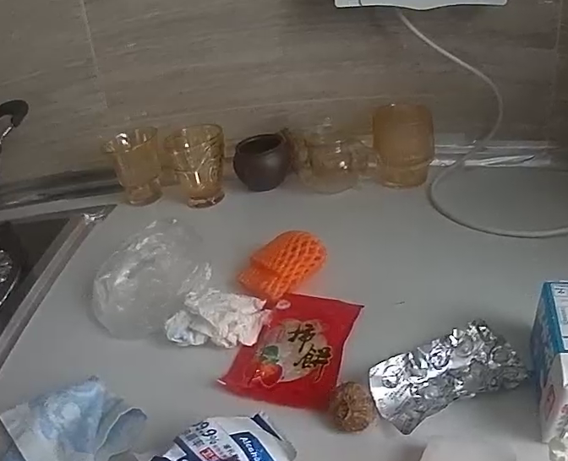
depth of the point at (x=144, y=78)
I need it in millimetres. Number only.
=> 673
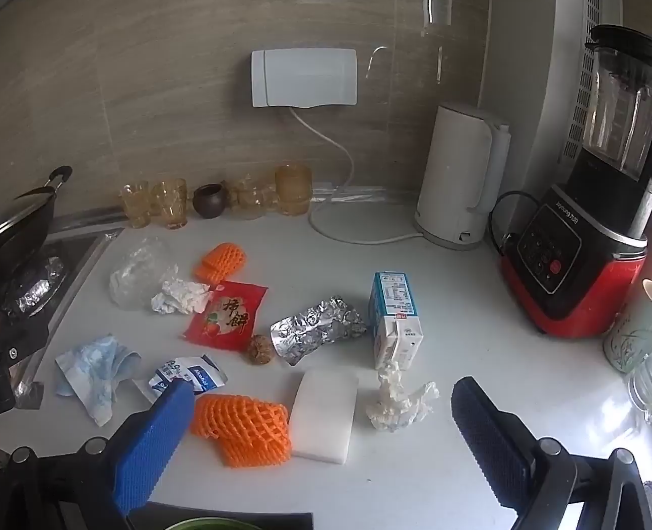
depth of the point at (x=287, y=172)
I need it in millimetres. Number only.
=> 584
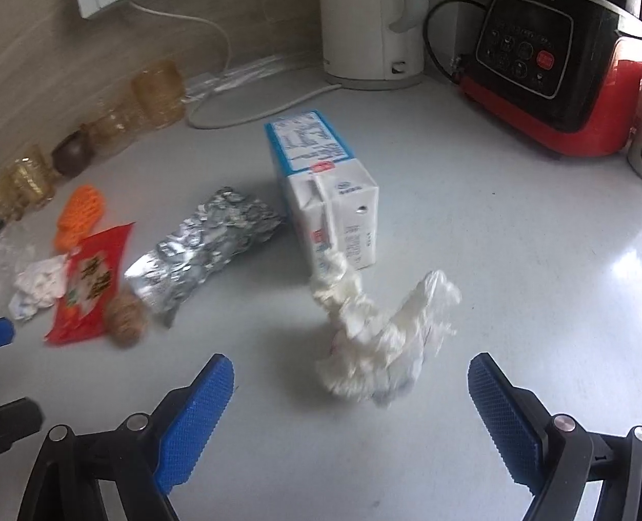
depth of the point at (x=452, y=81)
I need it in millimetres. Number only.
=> 368
